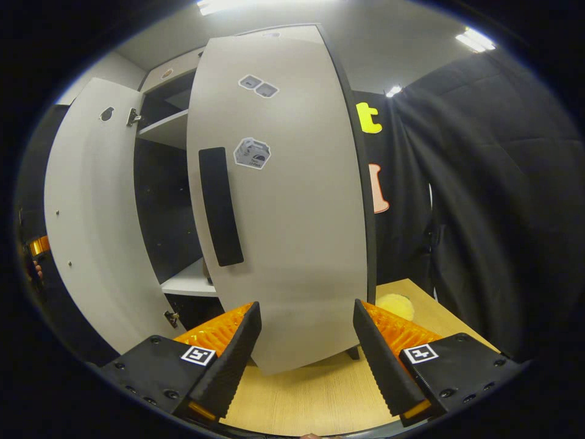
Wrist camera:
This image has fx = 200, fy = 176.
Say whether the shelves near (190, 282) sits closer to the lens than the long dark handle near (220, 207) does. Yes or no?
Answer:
No.
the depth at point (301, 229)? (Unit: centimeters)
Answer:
Approximately 27.9 cm.
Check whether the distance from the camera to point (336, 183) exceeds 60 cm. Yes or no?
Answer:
No.
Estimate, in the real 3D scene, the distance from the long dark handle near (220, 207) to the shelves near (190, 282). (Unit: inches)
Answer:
Approximately 12.7 in.
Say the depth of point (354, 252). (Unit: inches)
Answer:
Approximately 11.9 in.
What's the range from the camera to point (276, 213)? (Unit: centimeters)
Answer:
Approximately 26.8 cm.
